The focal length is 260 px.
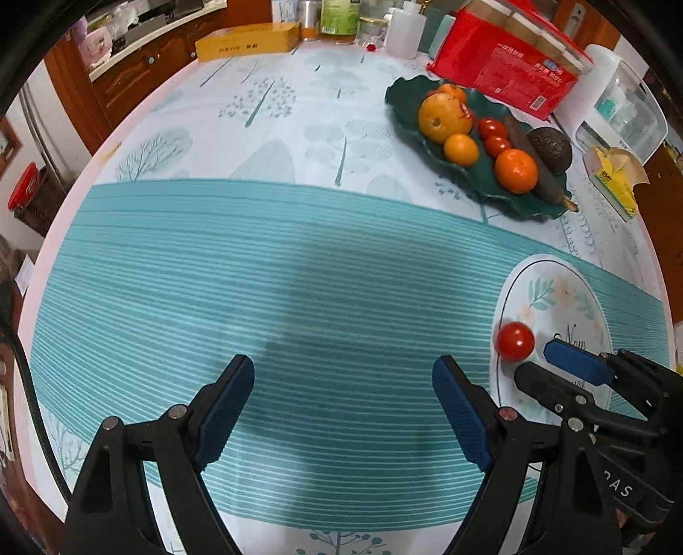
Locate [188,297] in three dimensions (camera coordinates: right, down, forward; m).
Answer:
(-0.096, 0.005, 0.146)

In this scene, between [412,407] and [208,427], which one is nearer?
[208,427]

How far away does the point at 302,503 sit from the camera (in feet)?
0.36

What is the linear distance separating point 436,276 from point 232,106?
10.88 inches

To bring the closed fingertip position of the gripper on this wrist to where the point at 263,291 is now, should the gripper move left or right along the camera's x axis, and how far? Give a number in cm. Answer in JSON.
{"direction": "left", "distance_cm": 4.6}

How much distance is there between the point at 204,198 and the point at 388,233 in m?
0.14

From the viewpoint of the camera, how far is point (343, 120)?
22.2 centimetres

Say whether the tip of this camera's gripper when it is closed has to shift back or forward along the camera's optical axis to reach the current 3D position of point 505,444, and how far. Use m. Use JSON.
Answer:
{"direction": "back", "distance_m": 0.076}

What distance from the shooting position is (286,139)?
204 millimetres

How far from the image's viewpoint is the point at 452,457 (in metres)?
0.13

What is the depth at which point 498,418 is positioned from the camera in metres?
0.07

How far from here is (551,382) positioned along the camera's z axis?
3.96 inches

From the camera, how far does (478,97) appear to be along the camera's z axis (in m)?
0.26

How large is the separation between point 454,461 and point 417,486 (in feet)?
0.09

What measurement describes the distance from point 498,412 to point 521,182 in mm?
213

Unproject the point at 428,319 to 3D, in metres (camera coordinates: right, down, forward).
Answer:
(0.055, 0.019, 0.157)

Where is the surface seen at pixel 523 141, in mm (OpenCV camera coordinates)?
(203, -164, 204)

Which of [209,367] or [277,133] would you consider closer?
[209,367]

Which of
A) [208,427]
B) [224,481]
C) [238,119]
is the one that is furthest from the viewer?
[238,119]

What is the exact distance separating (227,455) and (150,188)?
0.22 metres

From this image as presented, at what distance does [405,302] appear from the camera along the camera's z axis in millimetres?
160

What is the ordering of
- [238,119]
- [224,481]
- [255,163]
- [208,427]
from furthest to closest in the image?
[238,119]
[255,163]
[224,481]
[208,427]

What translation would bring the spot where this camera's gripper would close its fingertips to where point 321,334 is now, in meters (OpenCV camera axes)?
(-0.010, -0.009, 0.017)

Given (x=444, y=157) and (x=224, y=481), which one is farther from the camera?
(x=444, y=157)

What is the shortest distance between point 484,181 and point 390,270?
0.14 meters

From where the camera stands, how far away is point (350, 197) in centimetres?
18.5

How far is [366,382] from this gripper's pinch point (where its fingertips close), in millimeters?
25
